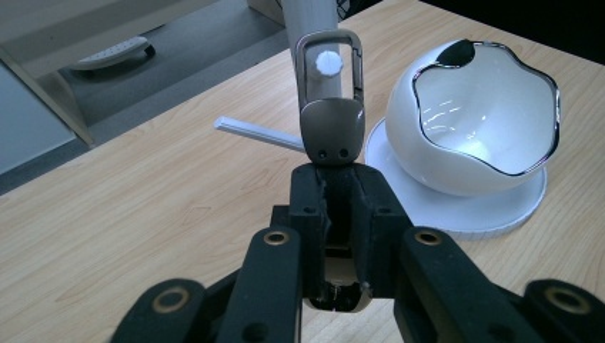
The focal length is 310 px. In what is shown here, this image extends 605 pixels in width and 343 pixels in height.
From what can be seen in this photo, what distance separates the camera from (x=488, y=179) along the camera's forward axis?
22.4 cm

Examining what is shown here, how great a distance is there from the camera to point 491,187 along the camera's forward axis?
231mm

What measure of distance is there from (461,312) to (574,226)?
0.981 feet

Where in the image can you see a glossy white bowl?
[484, 122]

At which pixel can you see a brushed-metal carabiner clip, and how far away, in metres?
(330, 122), 0.102 metres

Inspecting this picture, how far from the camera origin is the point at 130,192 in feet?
1.14

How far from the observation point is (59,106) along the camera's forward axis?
1.17 meters

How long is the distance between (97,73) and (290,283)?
2.01m

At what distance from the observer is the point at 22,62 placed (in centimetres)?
106.0

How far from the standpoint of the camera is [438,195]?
11.15 inches

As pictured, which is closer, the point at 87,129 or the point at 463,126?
the point at 463,126

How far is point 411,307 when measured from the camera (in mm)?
72

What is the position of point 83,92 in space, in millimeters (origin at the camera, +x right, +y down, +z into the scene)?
(-1111, -403, 1556)

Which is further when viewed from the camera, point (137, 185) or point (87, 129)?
point (87, 129)

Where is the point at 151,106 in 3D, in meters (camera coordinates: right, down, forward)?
(-0.692, -0.299, 1.415)

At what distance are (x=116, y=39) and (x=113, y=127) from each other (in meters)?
0.38

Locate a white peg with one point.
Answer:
(327, 63)

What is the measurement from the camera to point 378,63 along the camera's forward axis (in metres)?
0.44

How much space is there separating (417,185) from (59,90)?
1.62 meters

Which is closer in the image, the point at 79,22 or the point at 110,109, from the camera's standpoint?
the point at 79,22
